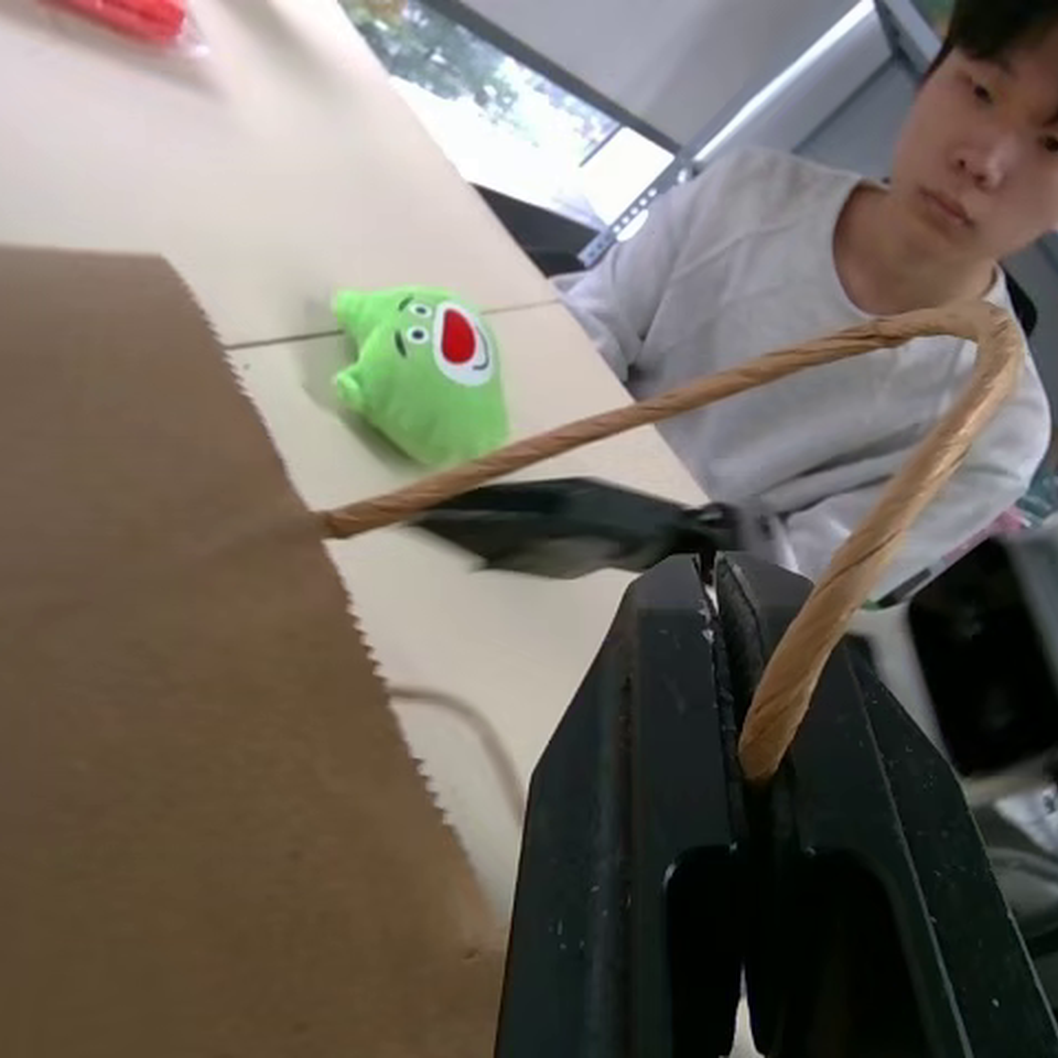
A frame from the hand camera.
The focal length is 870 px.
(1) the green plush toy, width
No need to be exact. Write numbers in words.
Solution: eight centimetres
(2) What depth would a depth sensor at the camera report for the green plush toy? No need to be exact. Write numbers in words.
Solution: forty centimetres
